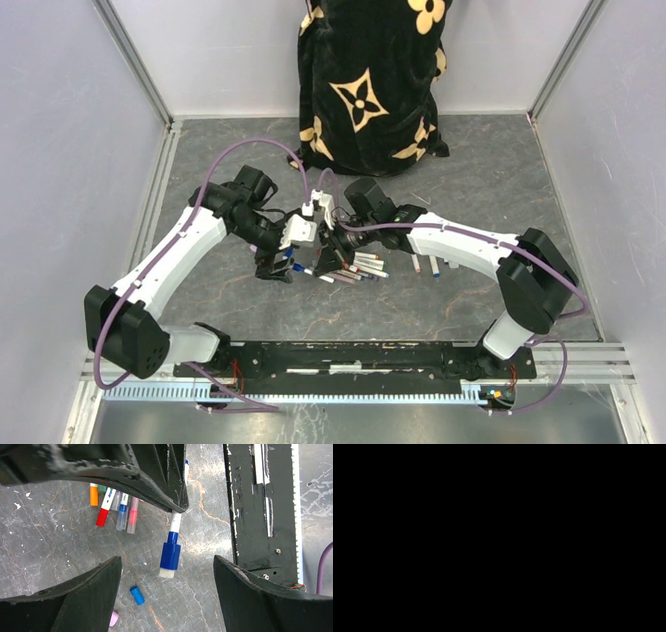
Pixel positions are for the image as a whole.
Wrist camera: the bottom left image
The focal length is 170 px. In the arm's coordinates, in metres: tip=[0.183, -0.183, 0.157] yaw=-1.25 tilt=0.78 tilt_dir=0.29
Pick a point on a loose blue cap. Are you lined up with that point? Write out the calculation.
Loose blue cap: pixel (137, 595)
Spot straight below the gripper: (166, 559)
Error right in the image ≈ -0.048 m
Error up in the image ≈ -0.094 m
Image right, in the arm's axes = (cos(yaw), sin(yaw)) = (cos(-1.25), sin(-1.25)) = (0.315, -0.949)
Image up, in the arm's axes = (-sin(yaw), cos(yaw)) = (0.949, 0.315)
Move = error right × image right + error up × image up = -0.048 × (0.315, -0.949) + (-0.094) × (0.949, 0.315) = (-0.104, 0.016) m
Target = tip + move = (0.183, -0.183) + (-0.104, 0.016) = (0.079, -0.167) m
Distance to move = √((-0.104)² + 0.016²) = 0.105 m
Lined up (within 0.02 m)? 0.105 ≥ 0.02, so no
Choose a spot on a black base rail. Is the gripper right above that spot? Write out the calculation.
Black base rail: pixel (255, 503)
Spot straight below the gripper: (166, 559)
Error right in the image ≈ 0.162 m
Error up in the image ≈ 0.065 m
Image right, in the arm's axes = (cos(yaw), sin(yaw)) = (cos(-1.25), sin(-1.25)) = (0.315, -0.949)
Image up, in the arm's axes = (-sin(yaw), cos(yaw)) = (0.949, 0.315)
Move = error right × image right + error up × image up = 0.162 × (0.315, -0.949) + 0.065 × (0.949, 0.315) = (0.113, -0.133) m
Target = tip + move = (0.183, -0.183) + (0.113, -0.133) = (0.296, -0.316) m
Distance to move = √(0.113² + (-0.133)²) = 0.175 m
Lined up (within 0.02 m)? 0.175 ≥ 0.02, so no
